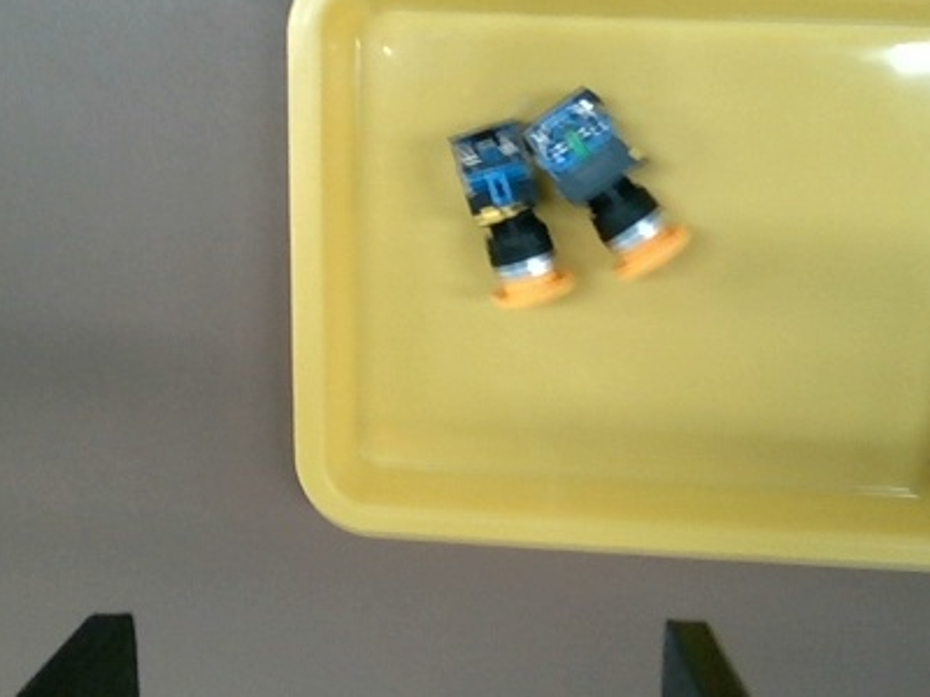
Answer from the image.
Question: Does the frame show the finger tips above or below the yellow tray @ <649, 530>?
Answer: below

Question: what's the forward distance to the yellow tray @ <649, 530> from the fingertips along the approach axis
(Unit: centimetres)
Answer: 25.4 cm

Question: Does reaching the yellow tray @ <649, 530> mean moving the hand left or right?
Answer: right

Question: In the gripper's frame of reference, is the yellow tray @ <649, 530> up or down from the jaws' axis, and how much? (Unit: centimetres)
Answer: down: 7.3 cm

